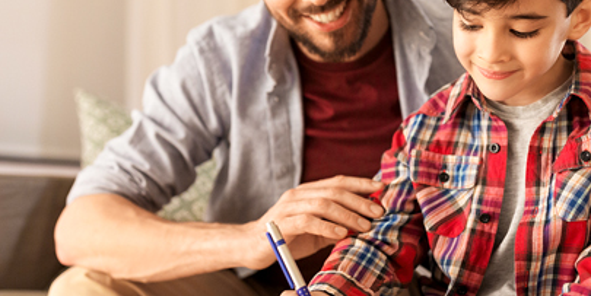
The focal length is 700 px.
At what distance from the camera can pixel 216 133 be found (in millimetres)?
1472

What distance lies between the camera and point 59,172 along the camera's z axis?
113 inches

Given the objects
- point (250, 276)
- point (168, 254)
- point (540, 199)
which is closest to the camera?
point (540, 199)

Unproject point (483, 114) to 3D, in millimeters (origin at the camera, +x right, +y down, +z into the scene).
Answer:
(254, -45, 934)

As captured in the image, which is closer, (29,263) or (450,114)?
(450,114)

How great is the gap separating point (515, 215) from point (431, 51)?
57 centimetres

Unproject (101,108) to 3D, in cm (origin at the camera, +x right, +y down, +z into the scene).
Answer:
(-51, -10, 188)

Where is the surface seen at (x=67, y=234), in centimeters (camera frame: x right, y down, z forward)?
(-43, 16, 134)

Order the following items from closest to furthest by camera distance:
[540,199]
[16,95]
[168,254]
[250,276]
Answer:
[540,199]
[168,254]
[250,276]
[16,95]

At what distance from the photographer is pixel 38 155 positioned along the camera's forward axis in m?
2.78

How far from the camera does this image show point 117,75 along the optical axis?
10.3 feet

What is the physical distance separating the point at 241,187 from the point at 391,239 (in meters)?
0.58

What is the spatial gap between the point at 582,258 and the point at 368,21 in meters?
0.74

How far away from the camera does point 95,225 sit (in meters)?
1.30

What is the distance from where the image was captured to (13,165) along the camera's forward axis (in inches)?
105

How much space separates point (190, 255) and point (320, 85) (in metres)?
0.46

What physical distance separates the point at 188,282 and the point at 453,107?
643 millimetres

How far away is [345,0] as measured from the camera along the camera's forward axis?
4.32 ft

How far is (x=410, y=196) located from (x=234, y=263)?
0.35 metres

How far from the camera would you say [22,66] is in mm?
2699

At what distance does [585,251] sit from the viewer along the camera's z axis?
79 cm

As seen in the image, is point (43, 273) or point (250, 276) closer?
point (250, 276)

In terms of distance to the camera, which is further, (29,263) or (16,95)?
(16,95)
